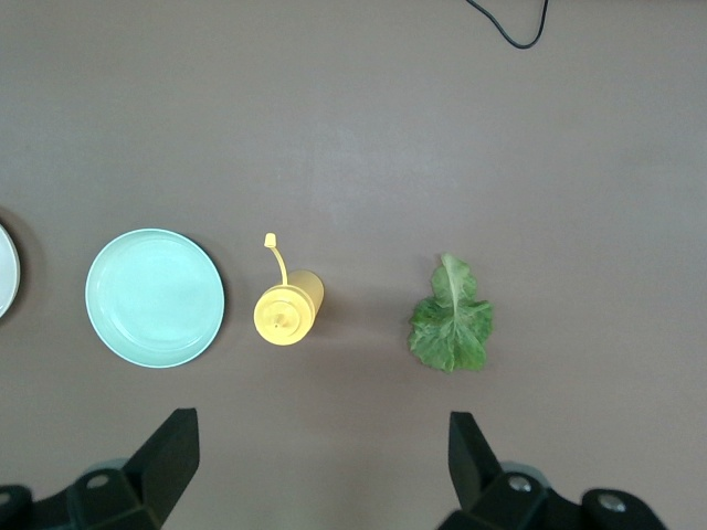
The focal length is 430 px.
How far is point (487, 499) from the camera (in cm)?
10.1
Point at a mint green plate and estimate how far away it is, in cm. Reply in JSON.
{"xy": [155, 297], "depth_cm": 61.3}
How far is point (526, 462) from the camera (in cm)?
63.3
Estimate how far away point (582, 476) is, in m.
0.633
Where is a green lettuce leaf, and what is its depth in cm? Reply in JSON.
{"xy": [451, 320], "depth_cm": 59.1}
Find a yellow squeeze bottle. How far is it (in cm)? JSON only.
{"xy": [287, 314], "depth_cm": 44.6}
